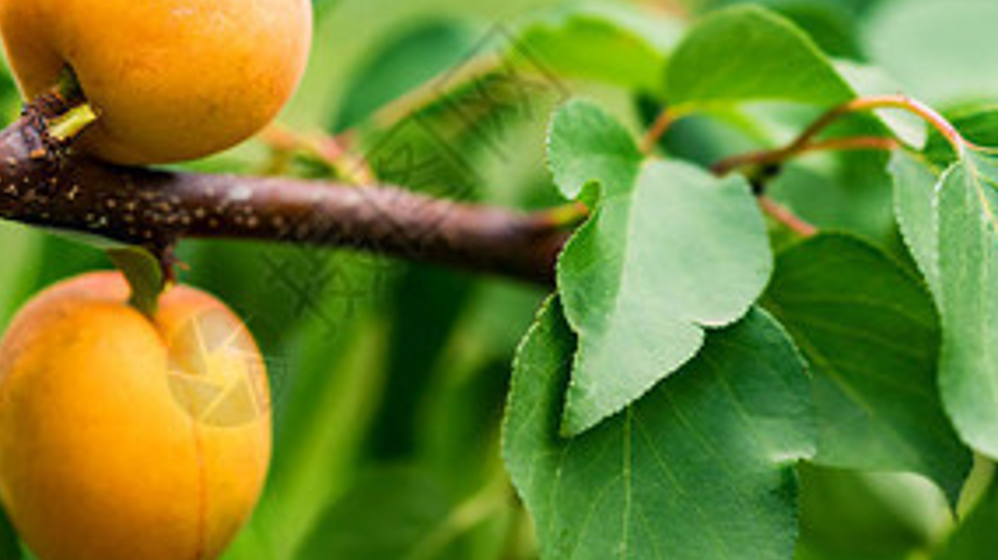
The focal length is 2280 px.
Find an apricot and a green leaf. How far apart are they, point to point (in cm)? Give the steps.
Apricot: at (127, 435), depth ≈ 31.5 cm
Green leaf: at (646, 264), depth ≈ 31.3 cm
Offset across the image ≈ 7.5 cm
Depth offset = 31.5 - 31.3 = 0.2 cm
Total distance = √(offset across the image² + depth offset²) = √(7.5² + 0.2²) = 7.5 cm
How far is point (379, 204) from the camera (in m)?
0.354
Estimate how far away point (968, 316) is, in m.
0.301
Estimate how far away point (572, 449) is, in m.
0.305
